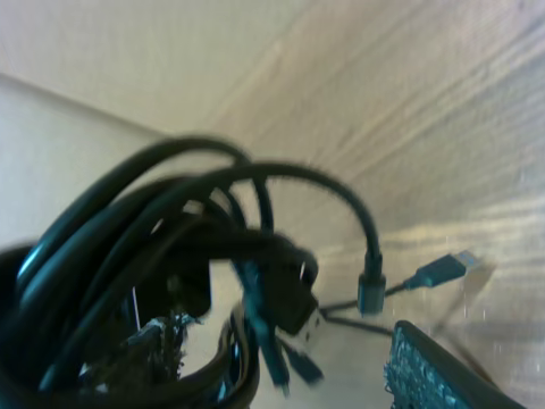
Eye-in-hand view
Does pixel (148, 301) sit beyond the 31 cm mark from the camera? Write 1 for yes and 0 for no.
0
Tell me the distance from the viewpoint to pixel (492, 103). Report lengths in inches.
9.9 in.
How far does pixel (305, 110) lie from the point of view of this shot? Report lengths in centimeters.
47.1 cm.
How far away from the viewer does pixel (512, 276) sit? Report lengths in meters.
0.215 m.
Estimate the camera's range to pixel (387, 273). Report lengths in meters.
0.299 m.
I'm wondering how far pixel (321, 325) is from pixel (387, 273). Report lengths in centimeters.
9.4 cm.
